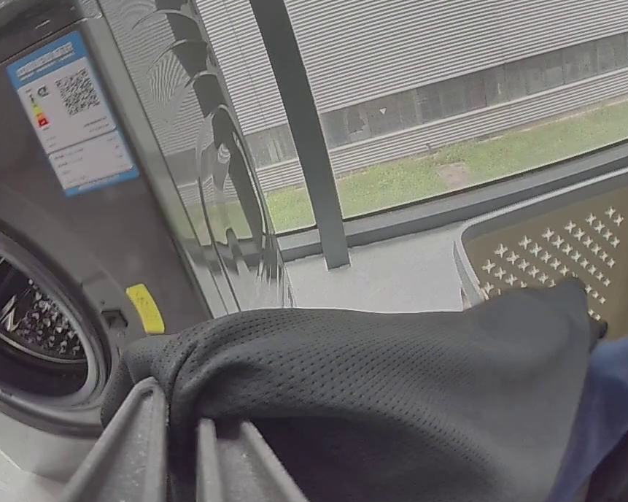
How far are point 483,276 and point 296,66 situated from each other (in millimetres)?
563

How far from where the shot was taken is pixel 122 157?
0.232m

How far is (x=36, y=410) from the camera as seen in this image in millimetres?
460

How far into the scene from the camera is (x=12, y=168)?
0.750 ft

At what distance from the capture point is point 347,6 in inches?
34.18

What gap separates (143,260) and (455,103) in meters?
1.021

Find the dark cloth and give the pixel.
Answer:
(405, 409)

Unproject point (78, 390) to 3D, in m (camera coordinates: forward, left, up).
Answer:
(0.416, 0.283, -0.194)

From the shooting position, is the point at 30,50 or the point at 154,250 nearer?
the point at 30,50

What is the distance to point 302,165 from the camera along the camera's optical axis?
93.6 cm

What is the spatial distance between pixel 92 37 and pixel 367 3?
0.882 meters

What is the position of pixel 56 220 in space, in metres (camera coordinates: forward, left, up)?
(0.258, 0.205, 0.019)

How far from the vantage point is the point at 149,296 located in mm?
305

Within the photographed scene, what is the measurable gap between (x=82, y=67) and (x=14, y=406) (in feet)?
1.853

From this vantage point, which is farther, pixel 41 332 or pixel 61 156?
pixel 41 332

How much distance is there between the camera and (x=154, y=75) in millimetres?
277

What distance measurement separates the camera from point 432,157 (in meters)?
1.134

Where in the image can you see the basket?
(609, 251)

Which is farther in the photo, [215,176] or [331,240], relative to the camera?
[331,240]
